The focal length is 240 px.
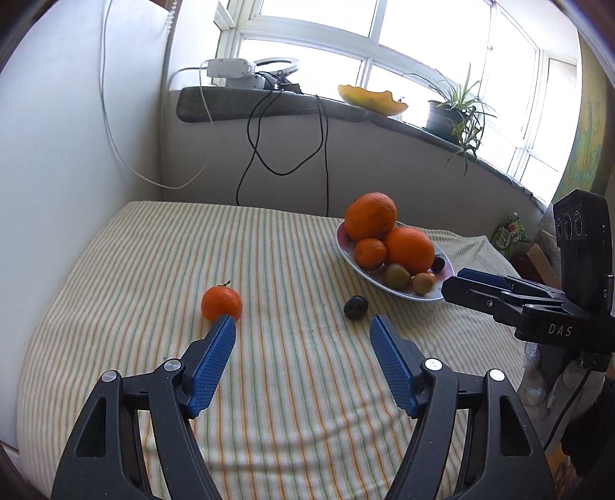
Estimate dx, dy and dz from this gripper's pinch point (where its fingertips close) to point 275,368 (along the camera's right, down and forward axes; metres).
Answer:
(-0.022, 0.057, 0.046)

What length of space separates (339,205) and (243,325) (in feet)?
1.531

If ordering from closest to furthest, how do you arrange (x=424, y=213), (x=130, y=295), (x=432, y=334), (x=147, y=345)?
1. (x=147, y=345)
2. (x=130, y=295)
3. (x=432, y=334)
4. (x=424, y=213)

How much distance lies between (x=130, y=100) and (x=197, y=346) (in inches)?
17.32

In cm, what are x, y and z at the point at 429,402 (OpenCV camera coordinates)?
(3.8, 4.4, 5.3)

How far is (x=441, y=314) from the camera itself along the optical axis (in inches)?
10.28

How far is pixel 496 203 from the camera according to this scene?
2.151 feet

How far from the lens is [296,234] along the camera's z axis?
33.9 centimetres

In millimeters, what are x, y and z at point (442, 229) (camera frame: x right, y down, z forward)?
(472, -89, 699)

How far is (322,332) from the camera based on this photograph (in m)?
0.217

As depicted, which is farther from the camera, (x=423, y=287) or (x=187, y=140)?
(x=187, y=140)

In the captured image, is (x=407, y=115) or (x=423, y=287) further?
(x=407, y=115)

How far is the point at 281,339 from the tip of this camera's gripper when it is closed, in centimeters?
8.5

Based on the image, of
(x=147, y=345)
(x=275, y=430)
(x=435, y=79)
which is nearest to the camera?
(x=275, y=430)

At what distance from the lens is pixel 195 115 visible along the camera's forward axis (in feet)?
1.321

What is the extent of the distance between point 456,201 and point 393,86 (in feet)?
2.923

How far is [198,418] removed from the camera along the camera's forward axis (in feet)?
0.424

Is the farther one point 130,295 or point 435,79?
point 435,79

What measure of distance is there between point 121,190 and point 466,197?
92.0cm

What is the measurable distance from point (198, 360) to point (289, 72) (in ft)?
2.896

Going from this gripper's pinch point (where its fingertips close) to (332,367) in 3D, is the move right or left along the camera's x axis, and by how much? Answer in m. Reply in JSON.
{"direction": "right", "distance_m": 0.026}

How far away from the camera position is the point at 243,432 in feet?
0.420

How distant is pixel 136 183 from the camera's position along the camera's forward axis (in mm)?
367

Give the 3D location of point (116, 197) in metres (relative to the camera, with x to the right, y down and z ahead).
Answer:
(-0.318, -0.100, 0.303)

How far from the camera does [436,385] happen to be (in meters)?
0.059

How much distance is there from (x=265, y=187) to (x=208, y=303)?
0.408 meters

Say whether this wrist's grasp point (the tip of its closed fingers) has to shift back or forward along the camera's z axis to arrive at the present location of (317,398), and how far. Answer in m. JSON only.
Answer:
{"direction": "forward", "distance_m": 0.031}
